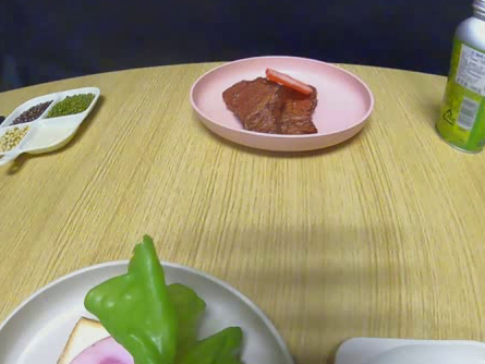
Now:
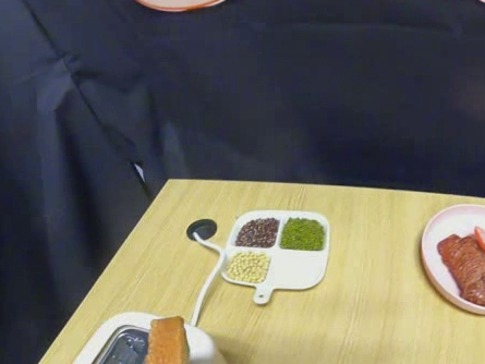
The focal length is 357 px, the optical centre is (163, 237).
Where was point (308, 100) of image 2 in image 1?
out of view
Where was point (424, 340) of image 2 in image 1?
[187, 183]
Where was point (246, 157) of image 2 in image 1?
[64, 70]
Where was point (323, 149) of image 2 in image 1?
[128, 46]
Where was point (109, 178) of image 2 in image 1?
out of view
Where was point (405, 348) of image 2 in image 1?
[158, 193]
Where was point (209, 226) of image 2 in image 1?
out of view
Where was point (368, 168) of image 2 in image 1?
[177, 57]
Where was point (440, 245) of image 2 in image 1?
[226, 91]
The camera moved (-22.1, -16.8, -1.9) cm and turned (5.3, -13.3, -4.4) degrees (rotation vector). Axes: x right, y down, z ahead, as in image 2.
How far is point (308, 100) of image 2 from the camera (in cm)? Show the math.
In image 1: out of view, so can't triangulate
Estimated depth ≈ 60.0 cm
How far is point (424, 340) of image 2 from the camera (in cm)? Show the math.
In image 1: (187, 183)
Lens distortion: too large to triangulate
Estimated depth ≈ 33.7 cm
